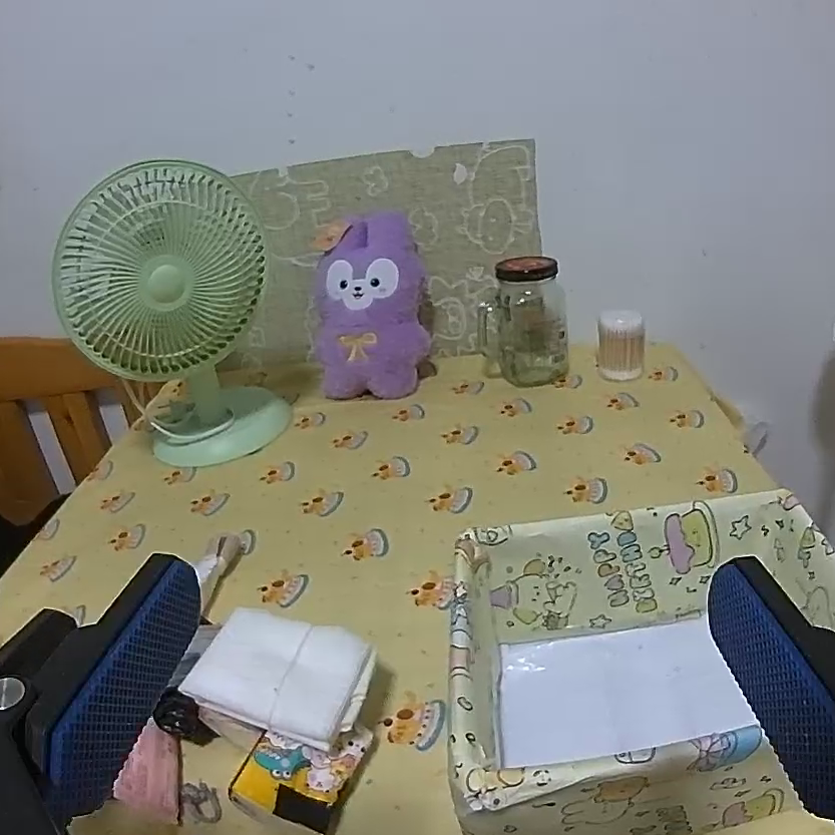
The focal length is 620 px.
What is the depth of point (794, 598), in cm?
28.5
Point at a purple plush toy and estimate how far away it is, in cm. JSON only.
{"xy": [370, 308], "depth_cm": 70.7}
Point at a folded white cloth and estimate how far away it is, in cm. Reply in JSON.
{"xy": [288, 669], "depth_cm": 28.8}
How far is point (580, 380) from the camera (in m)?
0.728
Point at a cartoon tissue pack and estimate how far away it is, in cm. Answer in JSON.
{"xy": [298, 779], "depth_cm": 25.6}
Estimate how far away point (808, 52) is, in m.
0.653
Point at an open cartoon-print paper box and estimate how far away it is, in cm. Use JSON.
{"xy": [639, 689], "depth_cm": 30.9}
